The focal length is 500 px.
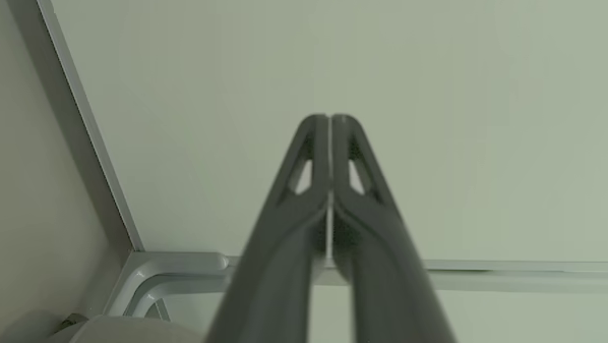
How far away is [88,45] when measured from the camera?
2.248 ft

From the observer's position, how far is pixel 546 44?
1.946 feet

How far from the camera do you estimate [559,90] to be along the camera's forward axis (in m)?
0.630

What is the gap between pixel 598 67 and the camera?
1.974 feet

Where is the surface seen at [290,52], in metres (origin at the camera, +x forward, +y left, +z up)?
(0.658, 0.018, 0.162)

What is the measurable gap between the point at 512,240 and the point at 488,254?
51 mm

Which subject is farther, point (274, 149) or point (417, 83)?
point (274, 149)

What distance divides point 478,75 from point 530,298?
18.96 inches

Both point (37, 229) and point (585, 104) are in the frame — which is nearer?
point (585, 104)

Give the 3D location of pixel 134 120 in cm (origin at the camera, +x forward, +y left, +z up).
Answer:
(76.3, 25.9, 8.0)

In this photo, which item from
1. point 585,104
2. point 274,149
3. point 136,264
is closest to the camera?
point 585,104

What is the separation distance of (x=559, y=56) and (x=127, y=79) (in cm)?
59.1

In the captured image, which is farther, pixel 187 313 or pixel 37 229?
pixel 187 313

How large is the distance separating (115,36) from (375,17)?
35.9 cm

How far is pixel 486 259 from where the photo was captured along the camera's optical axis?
2.830 ft

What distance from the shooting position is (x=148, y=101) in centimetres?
73.7

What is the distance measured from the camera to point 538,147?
2.280 feet

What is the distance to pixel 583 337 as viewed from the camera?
959 millimetres

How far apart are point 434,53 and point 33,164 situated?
613 mm

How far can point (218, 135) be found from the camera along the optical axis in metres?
0.764

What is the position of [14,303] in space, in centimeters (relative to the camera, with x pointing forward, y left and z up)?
(73.8, 41.3, -18.8)

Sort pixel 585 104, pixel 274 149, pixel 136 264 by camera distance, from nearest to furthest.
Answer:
1. pixel 585 104
2. pixel 274 149
3. pixel 136 264

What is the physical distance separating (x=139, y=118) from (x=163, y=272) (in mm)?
347
